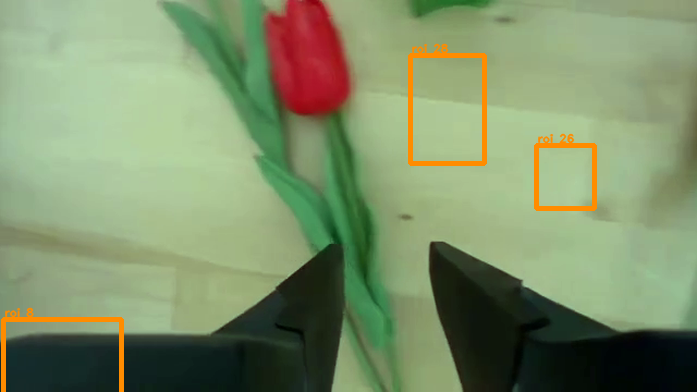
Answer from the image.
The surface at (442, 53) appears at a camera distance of 6.3 inches.
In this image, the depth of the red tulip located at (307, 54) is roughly 5.3 inches.
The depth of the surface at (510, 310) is 2.5 inches.
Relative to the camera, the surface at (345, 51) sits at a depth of 6.3 inches.
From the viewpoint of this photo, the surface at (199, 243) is 6.6 inches away.
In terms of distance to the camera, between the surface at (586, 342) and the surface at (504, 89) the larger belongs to the surface at (504, 89).
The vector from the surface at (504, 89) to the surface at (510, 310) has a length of 5.0 inches.
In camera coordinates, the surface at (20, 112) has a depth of 6.5 inches.
